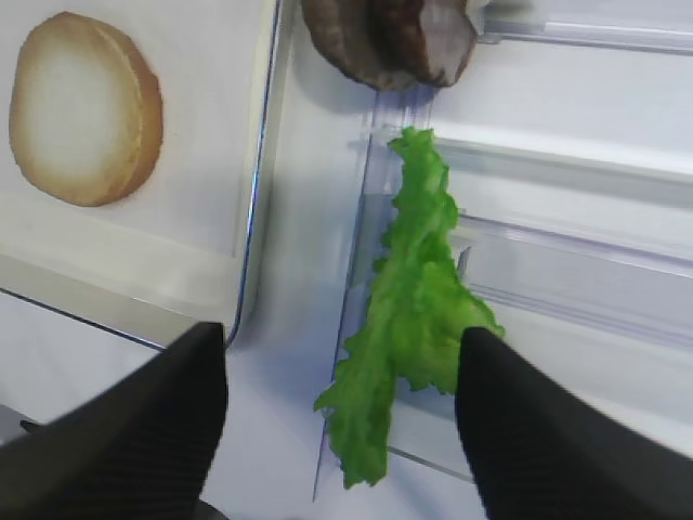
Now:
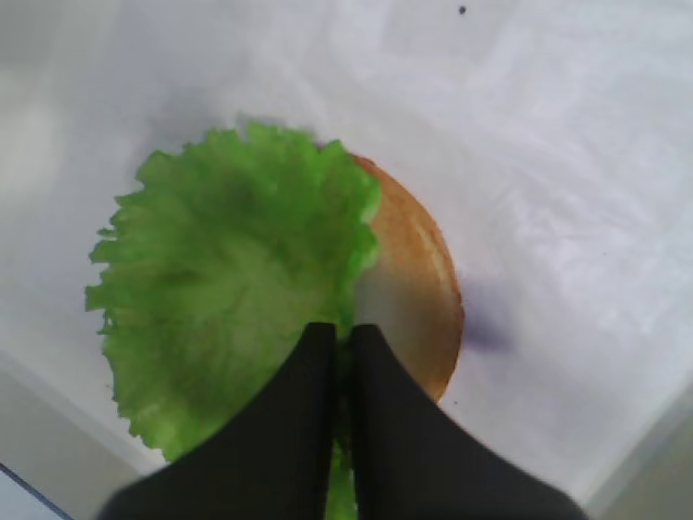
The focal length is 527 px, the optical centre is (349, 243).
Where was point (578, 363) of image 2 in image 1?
[218, 74]
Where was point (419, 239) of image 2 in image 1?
[102, 36]
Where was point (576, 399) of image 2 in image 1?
[226, 96]
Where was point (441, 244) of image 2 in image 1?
[125, 40]
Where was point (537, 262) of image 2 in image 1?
[178, 28]
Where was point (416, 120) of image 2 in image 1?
out of view
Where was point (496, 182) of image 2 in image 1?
out of view
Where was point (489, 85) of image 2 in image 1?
out of view
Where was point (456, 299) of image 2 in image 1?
[138, 64]
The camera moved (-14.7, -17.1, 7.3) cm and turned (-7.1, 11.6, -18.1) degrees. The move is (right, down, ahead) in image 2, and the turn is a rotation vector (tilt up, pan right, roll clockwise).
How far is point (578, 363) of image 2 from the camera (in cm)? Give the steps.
Same point in image 1: (218, 74)
Lens distortion: small
Corrected for the turn = (218, 74) rotated by (7.1, -11.6, 18.1) degrees = (167, -70)
Shift in y = -70 − 363 = -433 px
Pixels from centre = -70 − 243 = -313 px
Depth = (focal length × move down − pixels from centre × move ahead) / shift = (527 × (-17.1) − (-313) × 7.3) / (-433) = (-9011.7 − (-2284.9)) / (-433) = -6726.8 / (-433) = 15.5 cm
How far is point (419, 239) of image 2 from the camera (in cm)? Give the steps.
Same point in image 1: (102, 36)
Lens distortion: small
Corrected for the turn = (102, 36) rotated by (7.1, -11.6, 18.1) degrees = (41, -174)
Shift in y = -174 − 239 = -413 px
Pixels from centre = -174 − 243 = -417 px
Depth = (focal length × move down − pixels from centre × move ahead) / shift = (527 × (-17.1) − (-417) × 7.3) / (-413) = (-9011.7 − (-3044.1)) / (-413) = -5967.6 / (-413) = 14.4 cm
